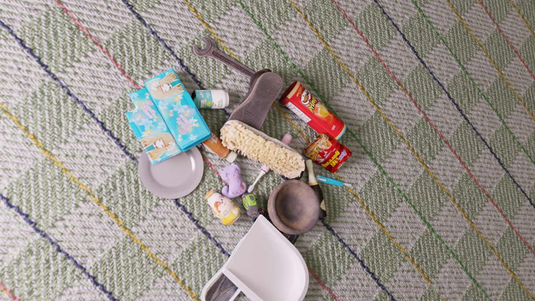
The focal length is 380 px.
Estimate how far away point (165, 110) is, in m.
1.023
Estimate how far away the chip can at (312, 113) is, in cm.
120.8
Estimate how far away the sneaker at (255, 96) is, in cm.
114.3
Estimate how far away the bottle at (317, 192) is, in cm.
120.3
